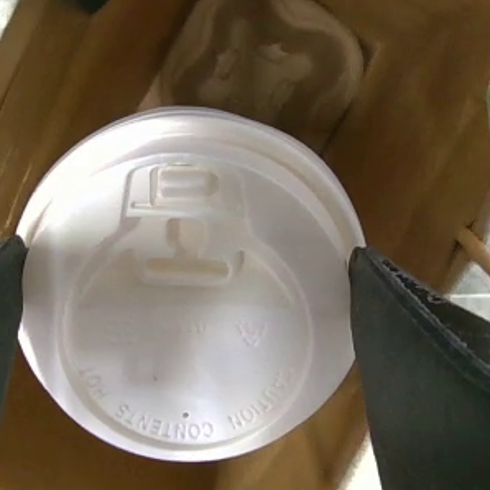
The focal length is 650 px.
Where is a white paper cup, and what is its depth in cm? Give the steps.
Location: (193, 235)
Opposite edges: (190, 109), (190, 461)
Size in the image = 461 - 109 = 352 px
Actual size ~ 8.2 cm
Depth = focal length * actual size / size in the image = 650 * 8.2 / 352 = 15.1 cm
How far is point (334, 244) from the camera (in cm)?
14.3
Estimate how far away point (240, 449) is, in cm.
15.1
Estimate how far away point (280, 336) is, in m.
0.148
